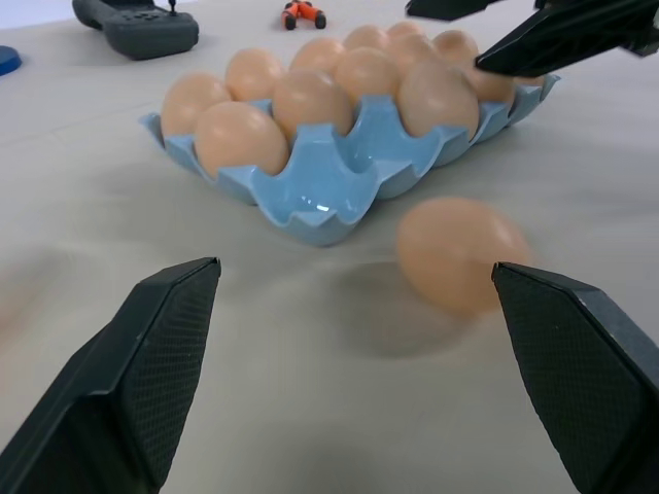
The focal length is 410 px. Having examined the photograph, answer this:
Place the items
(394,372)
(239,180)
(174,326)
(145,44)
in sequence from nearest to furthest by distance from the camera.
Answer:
(174,326) → (394,372) → (239,180) → (145,44)

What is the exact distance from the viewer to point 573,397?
0.229ft

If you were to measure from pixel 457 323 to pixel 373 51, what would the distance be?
0.164m

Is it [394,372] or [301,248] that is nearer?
[394,372]

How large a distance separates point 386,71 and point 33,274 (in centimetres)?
20.4

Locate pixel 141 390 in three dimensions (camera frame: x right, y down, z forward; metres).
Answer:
(-0.028, 0.022, 0.061)

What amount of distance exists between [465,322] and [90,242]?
17.4cm

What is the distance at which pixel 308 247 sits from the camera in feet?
0.629

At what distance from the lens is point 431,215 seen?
0.485 feet

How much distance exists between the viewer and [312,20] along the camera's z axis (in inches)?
21.74

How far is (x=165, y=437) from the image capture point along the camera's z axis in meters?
0.069

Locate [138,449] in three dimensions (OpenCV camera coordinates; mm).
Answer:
(-29, 31, 61)

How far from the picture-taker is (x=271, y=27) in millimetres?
531

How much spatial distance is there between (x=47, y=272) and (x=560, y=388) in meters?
0.195

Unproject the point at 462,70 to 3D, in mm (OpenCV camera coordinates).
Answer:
(74, -98, 222)

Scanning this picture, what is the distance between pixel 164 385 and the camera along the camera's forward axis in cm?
6.8

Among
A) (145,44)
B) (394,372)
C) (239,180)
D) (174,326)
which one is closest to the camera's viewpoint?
(174,326)

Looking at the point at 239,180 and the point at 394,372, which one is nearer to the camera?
the point at 394,372

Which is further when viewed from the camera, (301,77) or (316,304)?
(301,77)

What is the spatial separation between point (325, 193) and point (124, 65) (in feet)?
1.153

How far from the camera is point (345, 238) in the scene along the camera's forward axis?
0.644 ft

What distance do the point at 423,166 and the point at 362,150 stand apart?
0.116 feet

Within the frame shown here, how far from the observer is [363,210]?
0.174 metres
